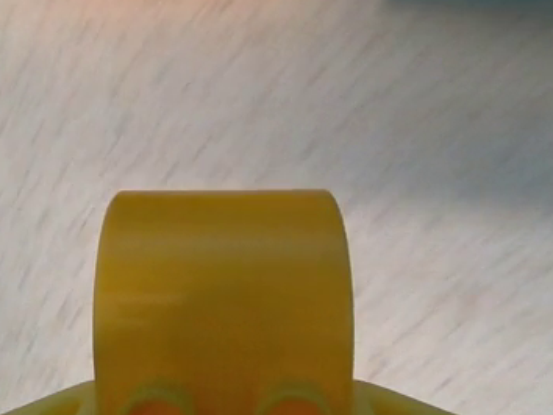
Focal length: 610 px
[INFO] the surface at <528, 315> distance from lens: 23.0 cm
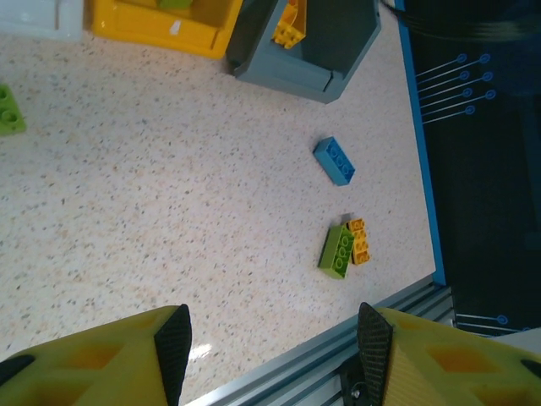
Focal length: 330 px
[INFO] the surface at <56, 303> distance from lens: 23.4 cm
